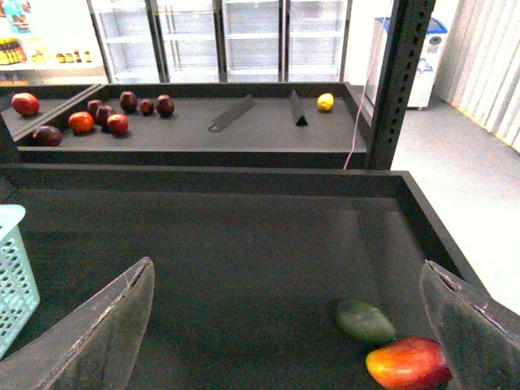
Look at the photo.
<question>the green fruit at column 365, row 320 how wide
I need it in centimetres. Format: JSON</question>
<answer>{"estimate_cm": 5.6}</answer>
<question>Need depth of the basket at column 15, row 275 from the camera. I need it in centimetres. Format: JSON</question>
<answer>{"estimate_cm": 50.2}</answer>
